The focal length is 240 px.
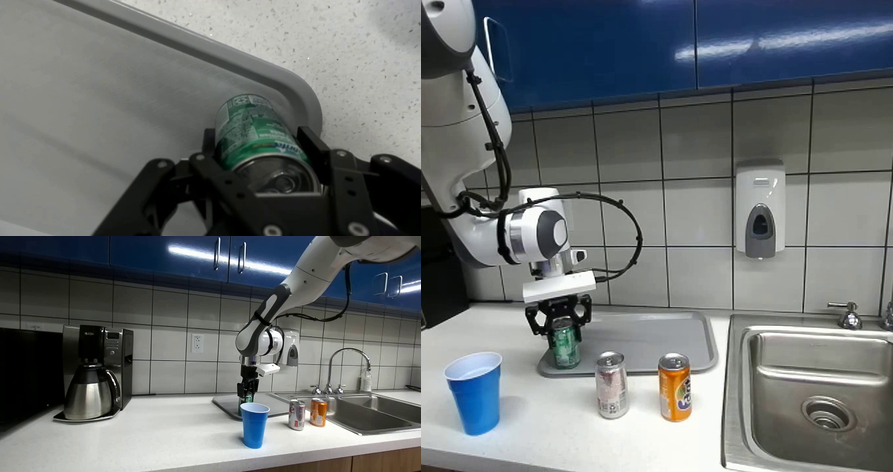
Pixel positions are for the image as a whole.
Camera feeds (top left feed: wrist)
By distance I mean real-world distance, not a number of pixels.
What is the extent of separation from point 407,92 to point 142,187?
23.5 cm

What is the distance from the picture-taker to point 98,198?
10.49 inches

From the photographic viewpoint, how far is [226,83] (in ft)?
0.695

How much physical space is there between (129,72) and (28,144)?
0.136 m

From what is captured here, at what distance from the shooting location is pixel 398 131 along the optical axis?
226 mm

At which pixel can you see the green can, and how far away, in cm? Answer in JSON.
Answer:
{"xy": [253, 127], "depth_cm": 14.7}

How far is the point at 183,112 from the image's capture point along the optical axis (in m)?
0.223

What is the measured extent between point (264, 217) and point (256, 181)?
2.17 inches

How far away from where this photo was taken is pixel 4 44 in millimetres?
207

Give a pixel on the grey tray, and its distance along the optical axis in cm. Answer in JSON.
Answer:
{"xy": [98, 75], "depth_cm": 21.4}

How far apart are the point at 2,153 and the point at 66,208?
0.088 metres

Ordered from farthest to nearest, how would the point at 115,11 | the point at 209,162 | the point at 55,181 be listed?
the point at 55,181, the point at 115,11, the point at 209,162

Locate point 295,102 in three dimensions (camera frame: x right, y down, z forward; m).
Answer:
(0.073, -0.011, 0.211)

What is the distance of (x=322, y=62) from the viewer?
0.204m

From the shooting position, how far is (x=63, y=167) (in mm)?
252

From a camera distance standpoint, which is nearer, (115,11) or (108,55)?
(115,11)

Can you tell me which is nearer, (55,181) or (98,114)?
(98,114)

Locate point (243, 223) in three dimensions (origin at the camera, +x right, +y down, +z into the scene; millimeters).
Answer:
(9, 33, 72)

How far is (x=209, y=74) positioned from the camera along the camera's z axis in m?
0.209
